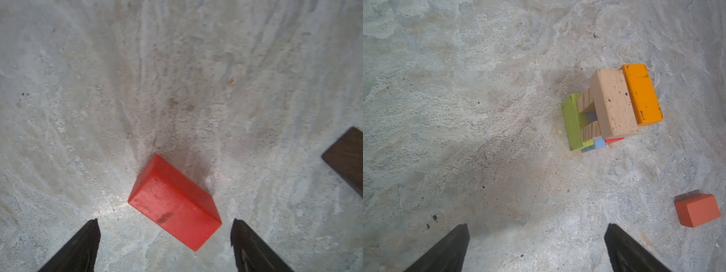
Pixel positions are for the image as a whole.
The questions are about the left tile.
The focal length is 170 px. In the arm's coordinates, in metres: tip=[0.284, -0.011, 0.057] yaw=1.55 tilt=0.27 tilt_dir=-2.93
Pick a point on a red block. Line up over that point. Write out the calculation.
Red block: pixel (174, 203)
Where the gripper would land: (164, 209)
Gap right in the picture ≈ 0.006 m
Gap up in the picture ≈ 0.005 m
Picture right, in the arm's axes = (cos(yaw), sin(yaw)) = (cos(1.55), sin(1.55)) = (0.021, 1.000)
Picture up, in the arm's axes = (-sin(yaw), cos(yaw)) = (-1.000, 0.021)
Move = gap right × picture right + gap up × picture up = 0.006 × (0.021, 1.000) + 0.005 × (-1.000, 0.021) = (-0.005, 0.006) m
Target = tip + move = (0.284, -0.011) + (-0.005, 0.006) = (0.279, -0.005) m
Distance to move = √((-0.005)² + 0.006²) = 0.008 m
Lined up before the move (within 0.02 m)? 0.008 < 0.02, so yes
